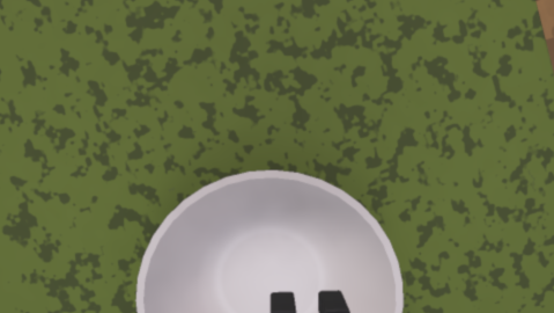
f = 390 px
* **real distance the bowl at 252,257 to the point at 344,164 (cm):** 6.2
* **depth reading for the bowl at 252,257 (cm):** 18.5
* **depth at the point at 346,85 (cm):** 18.4
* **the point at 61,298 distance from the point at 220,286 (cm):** 7.9
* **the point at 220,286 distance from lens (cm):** 18.6
